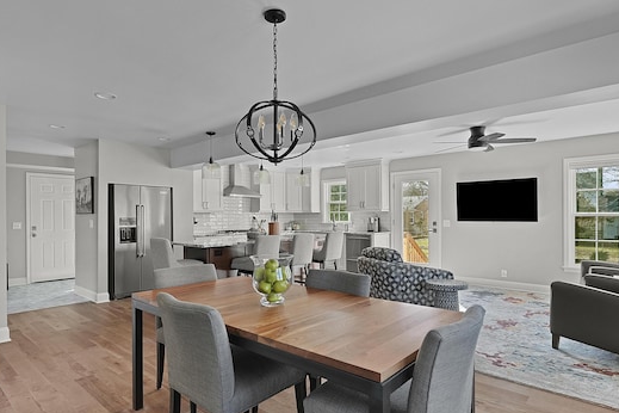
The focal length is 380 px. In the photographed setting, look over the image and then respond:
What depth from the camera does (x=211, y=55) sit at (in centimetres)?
277

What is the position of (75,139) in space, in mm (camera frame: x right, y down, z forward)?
(-3345, -961, 5404)

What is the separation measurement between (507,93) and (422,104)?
2.06 ft

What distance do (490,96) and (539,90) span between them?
1.00ft

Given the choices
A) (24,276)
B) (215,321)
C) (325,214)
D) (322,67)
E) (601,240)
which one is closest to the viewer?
(215,321)

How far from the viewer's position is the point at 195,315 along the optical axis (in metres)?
1.59

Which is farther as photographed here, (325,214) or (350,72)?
(325,214)

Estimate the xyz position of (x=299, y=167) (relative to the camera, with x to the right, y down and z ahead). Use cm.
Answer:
(-20, -80, 803)

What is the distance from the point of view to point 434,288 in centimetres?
336

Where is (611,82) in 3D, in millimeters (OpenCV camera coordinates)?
(1837, -750, 2421)

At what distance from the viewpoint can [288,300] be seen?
2272 millimetres

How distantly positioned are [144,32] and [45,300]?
4.80 meters

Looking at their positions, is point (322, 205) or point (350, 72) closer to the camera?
point (350, 72)

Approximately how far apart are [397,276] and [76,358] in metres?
2.93

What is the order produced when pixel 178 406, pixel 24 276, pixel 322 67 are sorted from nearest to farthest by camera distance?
pixel 178 406, pixel 322 67, pixel 24 276

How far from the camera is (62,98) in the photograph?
3654mm

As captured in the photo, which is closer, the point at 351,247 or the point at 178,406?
the point at 178,406

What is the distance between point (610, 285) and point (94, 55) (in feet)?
15.9

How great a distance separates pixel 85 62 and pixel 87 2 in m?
0.91

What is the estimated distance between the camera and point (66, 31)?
2384 millimetres

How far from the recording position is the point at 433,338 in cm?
127

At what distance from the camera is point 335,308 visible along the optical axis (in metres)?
2.06

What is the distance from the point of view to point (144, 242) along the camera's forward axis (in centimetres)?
579
